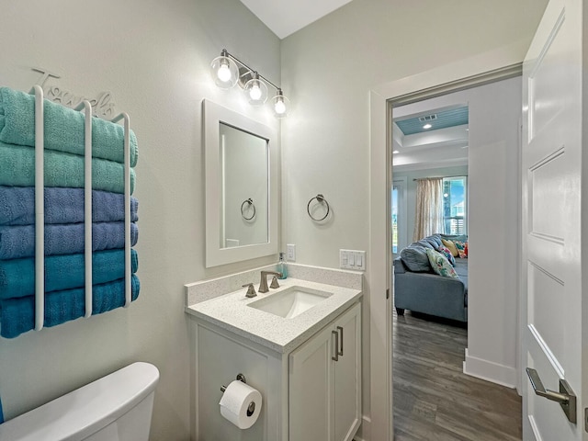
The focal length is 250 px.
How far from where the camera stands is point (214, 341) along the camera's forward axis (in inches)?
46.9

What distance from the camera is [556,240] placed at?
74 centimetres

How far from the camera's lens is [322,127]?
1688 millimetres

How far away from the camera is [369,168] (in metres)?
1.51

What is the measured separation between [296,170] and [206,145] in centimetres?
67

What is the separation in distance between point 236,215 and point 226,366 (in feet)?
2.67

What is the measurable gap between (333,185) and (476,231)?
1.47 m

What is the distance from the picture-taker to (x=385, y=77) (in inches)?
57.4

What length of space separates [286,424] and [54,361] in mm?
865

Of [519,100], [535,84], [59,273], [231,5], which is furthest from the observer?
[519,100]

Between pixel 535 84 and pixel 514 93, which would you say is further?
pixel 514 93

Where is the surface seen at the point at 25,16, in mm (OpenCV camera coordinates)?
(-883, -671, 828)

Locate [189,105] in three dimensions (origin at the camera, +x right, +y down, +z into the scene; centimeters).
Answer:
(-54, -59, 130)

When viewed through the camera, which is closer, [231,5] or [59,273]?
[59,273]

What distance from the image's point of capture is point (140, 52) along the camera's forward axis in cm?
112

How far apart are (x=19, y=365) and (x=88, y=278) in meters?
0.38

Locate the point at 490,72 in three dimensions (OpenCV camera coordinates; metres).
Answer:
(0.92, -0.70, 1.19)

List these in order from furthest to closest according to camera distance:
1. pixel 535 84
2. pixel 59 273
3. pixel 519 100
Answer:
1. pixel 519 100
2. pixel 535 84
3. pixel 59 273

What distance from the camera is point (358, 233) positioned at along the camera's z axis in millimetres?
1569

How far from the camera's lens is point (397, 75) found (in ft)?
4.67

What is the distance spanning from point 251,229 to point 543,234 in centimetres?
139

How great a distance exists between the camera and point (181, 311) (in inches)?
50.3
